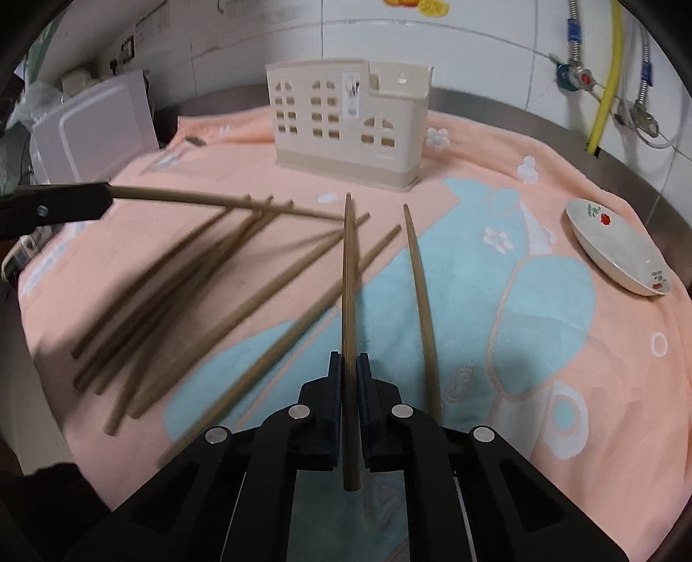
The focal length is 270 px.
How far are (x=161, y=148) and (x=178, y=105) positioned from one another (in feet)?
0.400

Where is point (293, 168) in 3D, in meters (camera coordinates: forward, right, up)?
(0.313, -0.066, 0.162)

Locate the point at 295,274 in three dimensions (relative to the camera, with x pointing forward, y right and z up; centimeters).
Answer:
(18.4, -3.4, 1.3)

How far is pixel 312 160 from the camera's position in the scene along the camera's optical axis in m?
0.292

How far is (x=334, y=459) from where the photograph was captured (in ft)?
0.219

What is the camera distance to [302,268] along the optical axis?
18.7 cm

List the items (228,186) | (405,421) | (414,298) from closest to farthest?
1. (405,421)
2. (414,298)
3. (228,186)

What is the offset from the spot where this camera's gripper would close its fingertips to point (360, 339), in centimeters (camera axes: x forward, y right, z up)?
(2.0, 0.7, 1.1)

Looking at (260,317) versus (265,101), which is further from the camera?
(265,101)

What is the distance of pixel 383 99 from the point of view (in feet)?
0.661

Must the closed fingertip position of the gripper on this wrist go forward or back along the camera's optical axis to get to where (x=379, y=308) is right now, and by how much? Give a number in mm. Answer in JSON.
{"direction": "forward", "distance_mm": 35}

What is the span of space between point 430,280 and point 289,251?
4.21 inches

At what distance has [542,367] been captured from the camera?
0.421ft

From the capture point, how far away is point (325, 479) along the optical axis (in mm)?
99

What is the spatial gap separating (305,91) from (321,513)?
1.147ft

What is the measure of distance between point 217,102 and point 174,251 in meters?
0.420

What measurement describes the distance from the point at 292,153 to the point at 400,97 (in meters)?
0.162

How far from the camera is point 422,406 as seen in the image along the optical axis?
0.121m

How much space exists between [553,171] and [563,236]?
0.415ft

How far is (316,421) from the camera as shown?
0.256ft

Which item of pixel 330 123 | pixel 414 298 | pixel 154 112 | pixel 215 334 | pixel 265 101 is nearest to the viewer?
pixel 215 334

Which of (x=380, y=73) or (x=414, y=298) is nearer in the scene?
(x=414, y=298)

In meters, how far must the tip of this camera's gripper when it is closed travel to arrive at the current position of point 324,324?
0.036

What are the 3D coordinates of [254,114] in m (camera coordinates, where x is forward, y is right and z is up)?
(0.393, -0.168, 0.333)

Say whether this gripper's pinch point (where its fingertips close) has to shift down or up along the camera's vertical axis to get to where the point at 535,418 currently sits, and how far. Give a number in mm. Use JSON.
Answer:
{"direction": "down", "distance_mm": 32}

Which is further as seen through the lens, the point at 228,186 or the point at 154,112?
the point at 154,112

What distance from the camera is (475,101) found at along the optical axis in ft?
0.893
